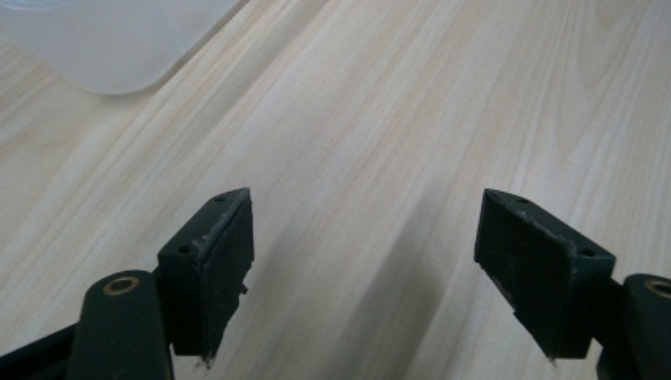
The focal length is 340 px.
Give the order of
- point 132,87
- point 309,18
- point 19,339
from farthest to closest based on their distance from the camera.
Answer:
1. point 309,18
2. point 132,87
3. point 19,339

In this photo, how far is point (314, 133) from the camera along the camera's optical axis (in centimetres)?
13.6

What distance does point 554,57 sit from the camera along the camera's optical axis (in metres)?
0.159

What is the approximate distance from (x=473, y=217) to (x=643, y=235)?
0.213ft

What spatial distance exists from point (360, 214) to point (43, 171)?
0.116 metres

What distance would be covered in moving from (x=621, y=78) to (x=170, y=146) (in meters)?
0.200

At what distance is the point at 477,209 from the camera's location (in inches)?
5.04

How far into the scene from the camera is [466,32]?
0.161 m

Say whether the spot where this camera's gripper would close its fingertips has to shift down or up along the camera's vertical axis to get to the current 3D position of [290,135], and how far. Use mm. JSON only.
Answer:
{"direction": "up", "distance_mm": 28}

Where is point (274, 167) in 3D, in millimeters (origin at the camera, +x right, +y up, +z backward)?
(-22, 8, -130)

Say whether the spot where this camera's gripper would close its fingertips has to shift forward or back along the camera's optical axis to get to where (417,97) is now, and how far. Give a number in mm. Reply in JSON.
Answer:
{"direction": "forward", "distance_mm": 33}

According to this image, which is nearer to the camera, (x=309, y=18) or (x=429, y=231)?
(x=429, y=231)

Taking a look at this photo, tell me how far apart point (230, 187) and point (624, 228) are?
0.488ft

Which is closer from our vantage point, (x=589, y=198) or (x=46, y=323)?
(x=46, y=323)

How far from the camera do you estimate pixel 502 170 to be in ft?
0.442

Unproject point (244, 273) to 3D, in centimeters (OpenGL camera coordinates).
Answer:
(-2.3, -2.2, -8.8)

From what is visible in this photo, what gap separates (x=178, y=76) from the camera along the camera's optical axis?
0.465ft

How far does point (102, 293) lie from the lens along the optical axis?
0.198 ft

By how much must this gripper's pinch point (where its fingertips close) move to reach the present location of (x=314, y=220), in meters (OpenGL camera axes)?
(-0.018, -0.005, -0.010)

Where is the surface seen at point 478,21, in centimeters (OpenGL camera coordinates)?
(7.0, 8.1, -16.4)

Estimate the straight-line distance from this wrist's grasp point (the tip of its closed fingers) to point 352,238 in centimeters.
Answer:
1.4

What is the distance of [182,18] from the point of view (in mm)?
125

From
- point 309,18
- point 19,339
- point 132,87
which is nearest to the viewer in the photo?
point 19,339

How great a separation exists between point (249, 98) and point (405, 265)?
89mm

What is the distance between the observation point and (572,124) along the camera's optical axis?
145mm

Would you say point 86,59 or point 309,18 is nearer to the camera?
point 86,59

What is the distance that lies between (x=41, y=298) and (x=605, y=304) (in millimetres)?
150
